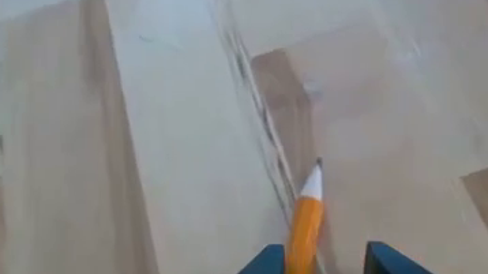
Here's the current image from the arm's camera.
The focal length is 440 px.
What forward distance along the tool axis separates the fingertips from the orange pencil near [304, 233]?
9 mm
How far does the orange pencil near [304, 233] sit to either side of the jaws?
left: 4 mm
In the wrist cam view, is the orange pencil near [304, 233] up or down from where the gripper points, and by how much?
up: 4 mm
